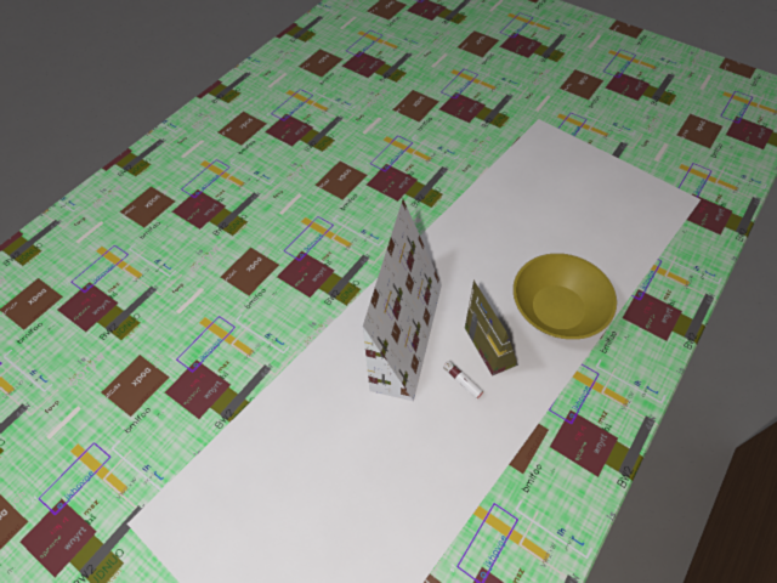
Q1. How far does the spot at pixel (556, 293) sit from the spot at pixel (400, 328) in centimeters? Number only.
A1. 19.1

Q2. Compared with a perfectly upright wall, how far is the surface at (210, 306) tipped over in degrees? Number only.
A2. 90

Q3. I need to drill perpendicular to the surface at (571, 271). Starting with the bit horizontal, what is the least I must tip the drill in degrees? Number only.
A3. 42

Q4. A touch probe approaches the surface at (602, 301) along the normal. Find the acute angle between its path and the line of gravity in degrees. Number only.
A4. 49

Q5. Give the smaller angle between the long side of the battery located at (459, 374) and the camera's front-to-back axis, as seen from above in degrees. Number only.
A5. 41

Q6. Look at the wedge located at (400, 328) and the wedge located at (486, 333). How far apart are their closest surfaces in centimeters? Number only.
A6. 3.2

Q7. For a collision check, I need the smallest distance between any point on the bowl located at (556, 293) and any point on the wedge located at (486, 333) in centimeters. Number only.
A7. 2.7

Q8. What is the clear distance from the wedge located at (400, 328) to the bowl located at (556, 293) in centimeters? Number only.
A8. 7.7

